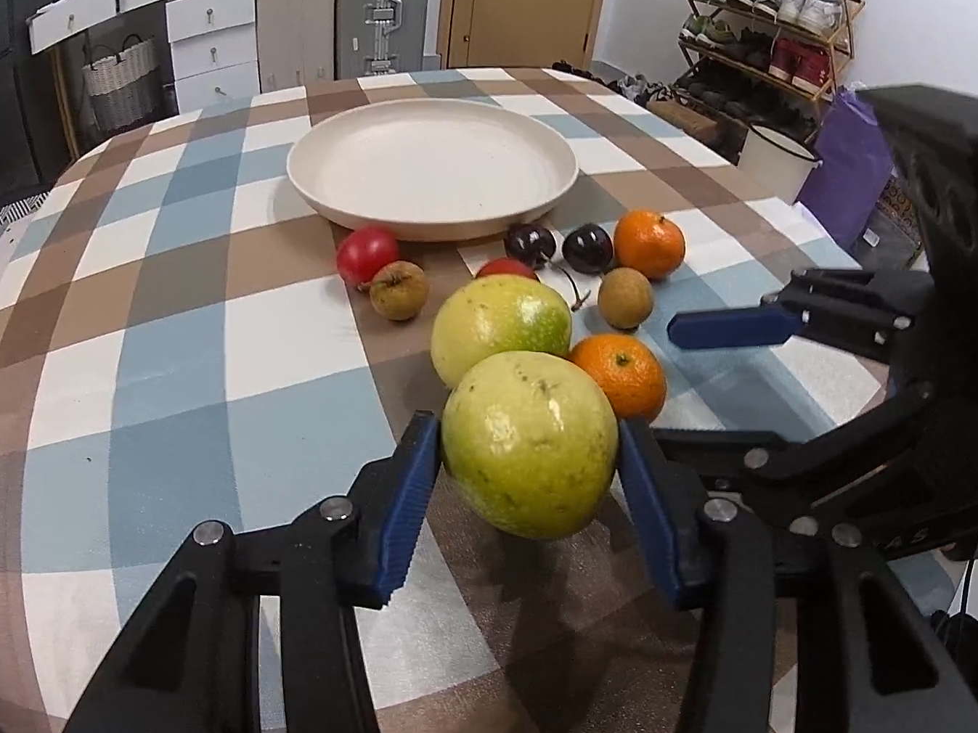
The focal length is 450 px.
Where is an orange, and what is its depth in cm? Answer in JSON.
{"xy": [618, 361], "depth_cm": 15.2}
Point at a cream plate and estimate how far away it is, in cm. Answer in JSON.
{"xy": [425, 168], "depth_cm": 34.4}
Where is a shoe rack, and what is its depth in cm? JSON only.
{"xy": [840, 43], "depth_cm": 121.5}
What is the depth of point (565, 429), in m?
0.102
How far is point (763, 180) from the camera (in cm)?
137.4
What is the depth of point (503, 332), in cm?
16.2
